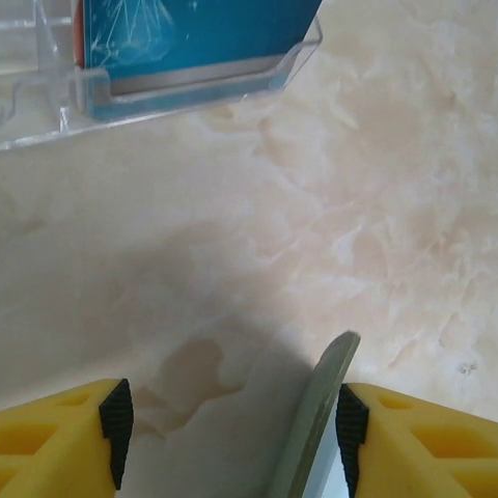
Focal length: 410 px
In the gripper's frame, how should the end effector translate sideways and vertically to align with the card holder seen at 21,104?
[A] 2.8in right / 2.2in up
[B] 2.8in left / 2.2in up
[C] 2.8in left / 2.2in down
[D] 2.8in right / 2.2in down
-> B
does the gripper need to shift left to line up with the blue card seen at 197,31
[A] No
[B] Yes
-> B
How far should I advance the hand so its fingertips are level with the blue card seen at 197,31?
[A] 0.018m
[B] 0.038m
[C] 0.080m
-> C
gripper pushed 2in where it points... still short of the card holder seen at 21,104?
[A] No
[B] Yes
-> B
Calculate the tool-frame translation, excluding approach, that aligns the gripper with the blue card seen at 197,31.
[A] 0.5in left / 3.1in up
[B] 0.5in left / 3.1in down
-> A
